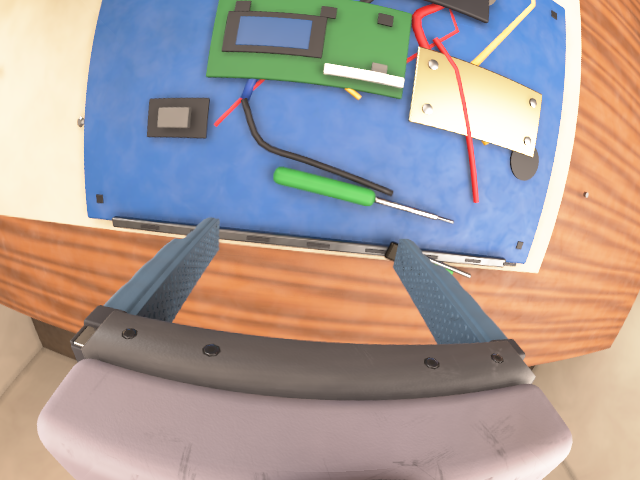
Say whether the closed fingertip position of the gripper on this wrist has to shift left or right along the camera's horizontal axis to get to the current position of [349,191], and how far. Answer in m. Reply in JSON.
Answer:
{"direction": "right", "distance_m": 0.049}

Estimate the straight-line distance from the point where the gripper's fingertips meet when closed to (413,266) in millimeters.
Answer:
74

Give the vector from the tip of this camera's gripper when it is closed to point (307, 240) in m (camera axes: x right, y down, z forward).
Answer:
(-0.011, -0.002, 0.229)

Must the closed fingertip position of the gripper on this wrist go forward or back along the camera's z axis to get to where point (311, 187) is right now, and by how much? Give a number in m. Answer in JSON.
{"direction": "forward", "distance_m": 0.196}

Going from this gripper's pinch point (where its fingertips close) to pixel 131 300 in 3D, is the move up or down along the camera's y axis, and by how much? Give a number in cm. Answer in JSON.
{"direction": "down", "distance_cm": 2.0}

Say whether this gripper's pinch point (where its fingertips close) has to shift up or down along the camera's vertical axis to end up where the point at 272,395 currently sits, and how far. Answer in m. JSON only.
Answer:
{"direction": "down", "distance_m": 0.032}

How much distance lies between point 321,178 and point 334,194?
0.095ft

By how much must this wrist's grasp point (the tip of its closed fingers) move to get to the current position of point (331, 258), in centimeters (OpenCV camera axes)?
(2.7, 2.8, 28.7)

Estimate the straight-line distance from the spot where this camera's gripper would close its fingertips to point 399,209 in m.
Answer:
0.262

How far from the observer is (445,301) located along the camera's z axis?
0.134 metres

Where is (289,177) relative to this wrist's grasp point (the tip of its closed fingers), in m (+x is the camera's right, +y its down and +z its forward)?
(-0.034, -0.088, 0.189)

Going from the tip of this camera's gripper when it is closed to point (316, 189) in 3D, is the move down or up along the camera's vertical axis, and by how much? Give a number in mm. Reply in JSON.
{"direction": "up", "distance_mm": 73}

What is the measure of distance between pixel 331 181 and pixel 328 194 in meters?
0.019

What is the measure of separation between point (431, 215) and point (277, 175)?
0.789 feet

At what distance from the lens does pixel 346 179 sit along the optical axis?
42.4cm

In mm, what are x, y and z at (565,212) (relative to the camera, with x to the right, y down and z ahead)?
(535, -60, 486)

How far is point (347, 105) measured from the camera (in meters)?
0.386

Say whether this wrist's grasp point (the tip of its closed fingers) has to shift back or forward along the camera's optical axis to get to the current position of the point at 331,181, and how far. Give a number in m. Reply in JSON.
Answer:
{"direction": "forward", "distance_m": 0.198}

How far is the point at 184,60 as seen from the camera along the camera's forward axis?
0.346 m

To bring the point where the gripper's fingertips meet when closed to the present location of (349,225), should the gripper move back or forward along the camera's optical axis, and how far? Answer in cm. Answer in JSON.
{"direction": "forward", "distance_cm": 24.2}
